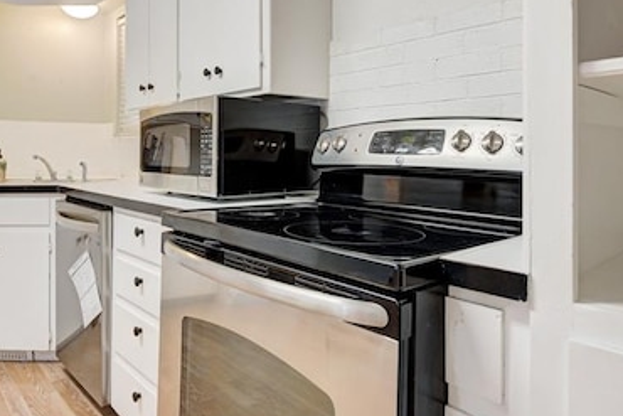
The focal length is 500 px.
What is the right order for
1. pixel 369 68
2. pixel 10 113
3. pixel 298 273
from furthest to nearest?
pixel 10 113
pixel 369 68
pixel 298 273

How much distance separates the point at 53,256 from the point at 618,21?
2.64m

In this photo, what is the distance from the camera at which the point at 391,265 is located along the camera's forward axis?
80cm

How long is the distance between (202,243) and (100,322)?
1050mm

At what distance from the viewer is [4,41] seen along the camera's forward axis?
311 cm

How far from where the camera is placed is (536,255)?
75 centimetres

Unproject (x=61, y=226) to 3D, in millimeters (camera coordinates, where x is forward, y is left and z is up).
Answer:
(2351, 1185, -81)

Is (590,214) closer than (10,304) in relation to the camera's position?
Yes

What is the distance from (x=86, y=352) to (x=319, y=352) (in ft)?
5.25

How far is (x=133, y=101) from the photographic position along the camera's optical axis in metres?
2.53

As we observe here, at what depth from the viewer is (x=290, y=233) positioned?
3.55ft

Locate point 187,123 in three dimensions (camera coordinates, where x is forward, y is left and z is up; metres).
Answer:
(1.84, 0.47, 0.32)

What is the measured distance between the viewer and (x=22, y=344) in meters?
2.63

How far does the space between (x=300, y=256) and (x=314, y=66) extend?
1.06 metres

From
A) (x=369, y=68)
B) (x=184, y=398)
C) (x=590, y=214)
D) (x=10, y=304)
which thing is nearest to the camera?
(x=590, y=214)

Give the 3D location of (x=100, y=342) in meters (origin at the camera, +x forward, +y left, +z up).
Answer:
(2.07, 0.86, -0.54)

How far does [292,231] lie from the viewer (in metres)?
1.11

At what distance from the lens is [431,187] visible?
1.33m

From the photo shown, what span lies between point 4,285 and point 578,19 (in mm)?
2828

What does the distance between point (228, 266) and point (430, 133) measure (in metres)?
0.63

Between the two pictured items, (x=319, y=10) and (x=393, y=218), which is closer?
(x=393, y=218)

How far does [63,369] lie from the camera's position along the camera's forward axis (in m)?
2.59

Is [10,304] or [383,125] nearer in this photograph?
[383,125]
